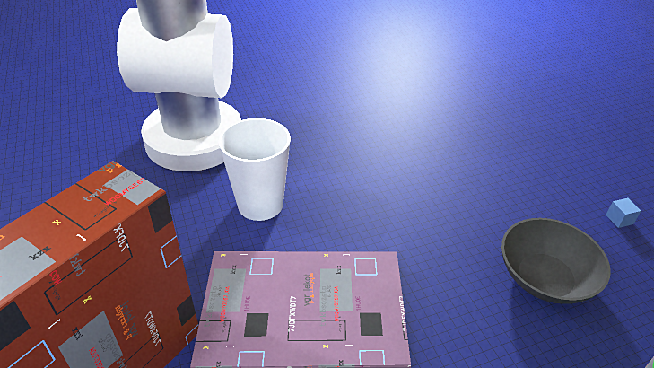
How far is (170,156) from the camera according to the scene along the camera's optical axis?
73.0cm

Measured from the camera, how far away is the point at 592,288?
585 mm

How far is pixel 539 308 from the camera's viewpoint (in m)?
0.589

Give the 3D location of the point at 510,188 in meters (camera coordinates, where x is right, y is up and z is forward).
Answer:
(0.253, -0.006, 0.735)

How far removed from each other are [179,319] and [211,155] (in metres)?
0.273

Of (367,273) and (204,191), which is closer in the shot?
(367,273)

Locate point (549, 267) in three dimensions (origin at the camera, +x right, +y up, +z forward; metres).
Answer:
(0.263, -0.099, 0.626)

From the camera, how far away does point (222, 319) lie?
54.4 centimetres

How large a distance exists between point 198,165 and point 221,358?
0.305 meters

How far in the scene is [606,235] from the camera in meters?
0.671

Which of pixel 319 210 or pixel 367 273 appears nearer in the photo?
pixel 367 273

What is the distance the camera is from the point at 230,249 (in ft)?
2.127

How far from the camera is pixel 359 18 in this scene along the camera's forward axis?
1.117 meters

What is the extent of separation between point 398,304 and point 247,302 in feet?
0.511

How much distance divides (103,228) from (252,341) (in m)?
0.195

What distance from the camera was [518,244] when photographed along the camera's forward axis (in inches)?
25.11
